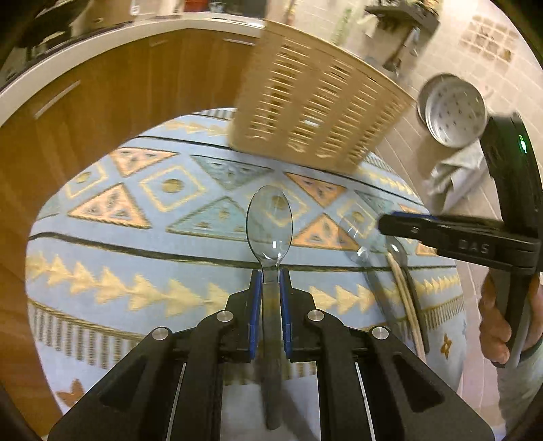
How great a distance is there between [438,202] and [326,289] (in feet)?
1.931

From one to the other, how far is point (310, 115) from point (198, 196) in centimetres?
13.7

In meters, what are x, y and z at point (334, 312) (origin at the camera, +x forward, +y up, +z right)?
(0.162, -0.075, 0.054)

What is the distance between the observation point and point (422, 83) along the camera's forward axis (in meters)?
0.563

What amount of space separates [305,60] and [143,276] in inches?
8.48

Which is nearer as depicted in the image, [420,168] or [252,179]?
[252,179]

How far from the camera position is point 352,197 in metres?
0.252

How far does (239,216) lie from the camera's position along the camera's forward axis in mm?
179

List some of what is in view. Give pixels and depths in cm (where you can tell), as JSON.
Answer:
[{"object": "patterned blue tablecloth", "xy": [135, 257], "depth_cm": 12.9}, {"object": "dark spoon", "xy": [398, 250], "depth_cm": 23.5}, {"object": "clear plastic spoon", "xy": [269, 219]}, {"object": "grey cloth", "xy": [455, 179]}, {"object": "beige slotted utensil basket", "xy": [316, 111], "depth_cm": 18.6}]

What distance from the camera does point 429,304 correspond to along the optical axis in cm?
20.9

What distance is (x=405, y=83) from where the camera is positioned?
66.8cm

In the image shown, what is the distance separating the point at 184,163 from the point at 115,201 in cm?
7.8

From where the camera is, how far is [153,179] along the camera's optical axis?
0.166 metres

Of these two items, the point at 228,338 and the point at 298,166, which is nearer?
the point at 228,338

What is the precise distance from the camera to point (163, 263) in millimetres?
136

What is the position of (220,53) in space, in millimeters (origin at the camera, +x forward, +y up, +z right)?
(699, 795, -232)

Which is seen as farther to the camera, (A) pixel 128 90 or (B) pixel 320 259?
(A) pixel 128 90

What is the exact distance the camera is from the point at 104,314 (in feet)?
0.325
